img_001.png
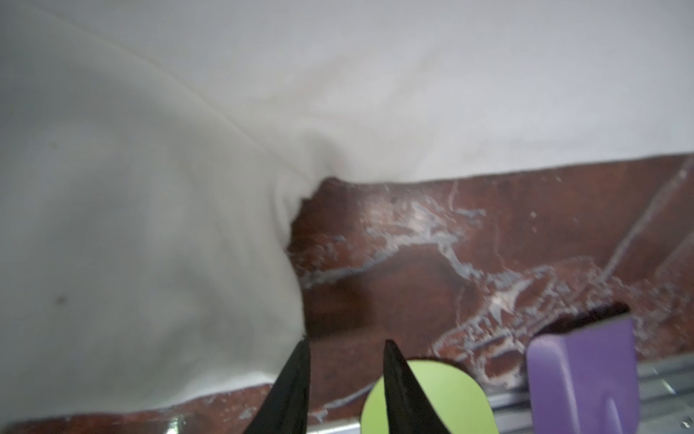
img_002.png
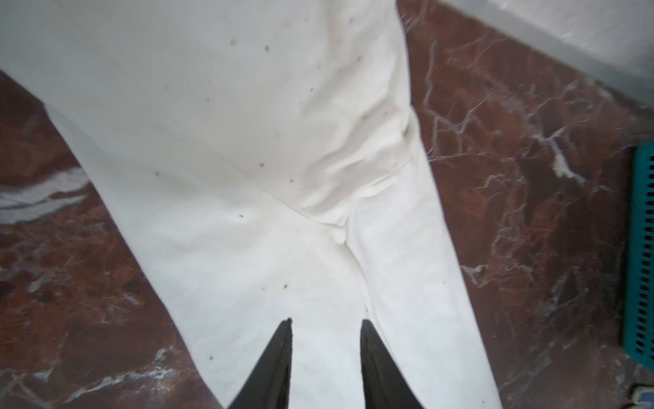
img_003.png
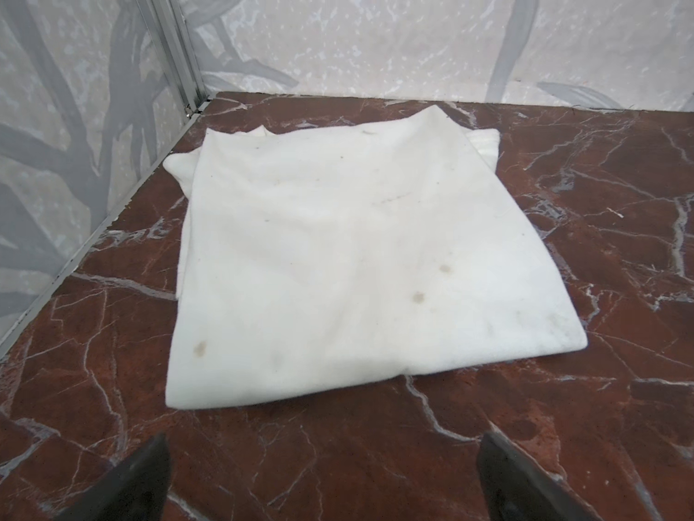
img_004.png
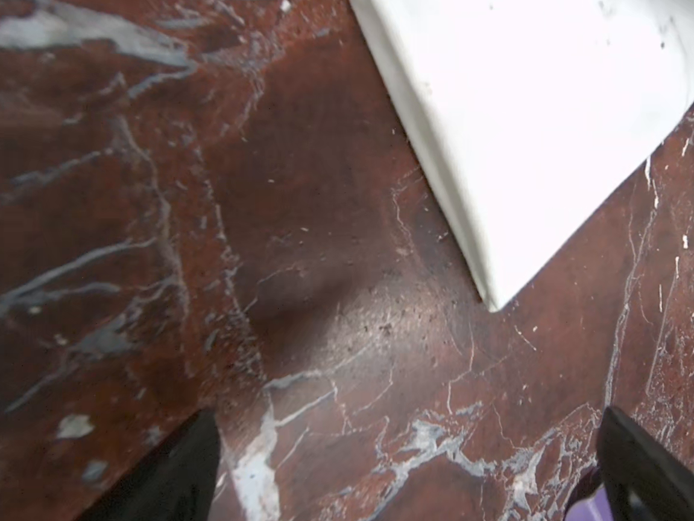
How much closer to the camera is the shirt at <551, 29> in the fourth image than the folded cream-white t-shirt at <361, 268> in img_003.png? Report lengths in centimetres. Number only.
3.8

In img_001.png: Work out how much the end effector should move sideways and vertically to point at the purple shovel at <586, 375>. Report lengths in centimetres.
12.8 to the right; 4.0 down

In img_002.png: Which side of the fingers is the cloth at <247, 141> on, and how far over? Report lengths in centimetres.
5.1 to the left

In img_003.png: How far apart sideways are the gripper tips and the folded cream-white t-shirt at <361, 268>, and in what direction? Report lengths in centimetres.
2.5 to the right

